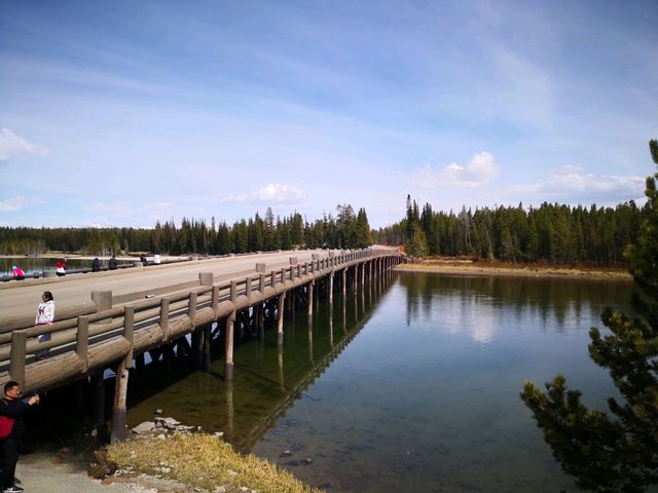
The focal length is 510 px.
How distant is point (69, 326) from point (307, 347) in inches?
726

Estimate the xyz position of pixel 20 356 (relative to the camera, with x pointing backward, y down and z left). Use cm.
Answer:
(-824, 180, 503)

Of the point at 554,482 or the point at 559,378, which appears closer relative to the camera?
the point at 559,378

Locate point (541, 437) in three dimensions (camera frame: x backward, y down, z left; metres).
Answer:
(-15.59, 5.88, -6.54)

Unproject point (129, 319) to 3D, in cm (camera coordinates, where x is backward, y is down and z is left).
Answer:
(-1180, 171, 466)

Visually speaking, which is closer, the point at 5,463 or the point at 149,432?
the point at 5,463

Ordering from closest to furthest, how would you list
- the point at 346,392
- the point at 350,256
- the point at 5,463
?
the point at 5,463, the point at 346,392, the point at 350,256

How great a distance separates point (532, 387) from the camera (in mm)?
8734

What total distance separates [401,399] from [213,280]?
840 cm

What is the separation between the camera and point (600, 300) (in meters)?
53.7

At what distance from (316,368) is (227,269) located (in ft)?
42.8

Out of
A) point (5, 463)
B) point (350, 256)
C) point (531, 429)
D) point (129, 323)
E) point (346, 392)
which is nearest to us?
point (5, 463)

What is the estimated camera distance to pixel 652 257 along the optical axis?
8.54m

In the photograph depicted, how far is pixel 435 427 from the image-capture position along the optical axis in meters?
16.0

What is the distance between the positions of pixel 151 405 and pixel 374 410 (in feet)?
24.1

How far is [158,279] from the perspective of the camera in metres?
25.6

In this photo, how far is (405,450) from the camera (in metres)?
14.0

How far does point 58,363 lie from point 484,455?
35.9 feet

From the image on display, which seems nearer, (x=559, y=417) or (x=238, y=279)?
(x=559, y=417)

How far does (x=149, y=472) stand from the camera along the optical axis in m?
10.1

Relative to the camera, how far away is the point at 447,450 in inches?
556

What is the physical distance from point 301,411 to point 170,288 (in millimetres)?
6006

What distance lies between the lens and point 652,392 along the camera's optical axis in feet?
25.2
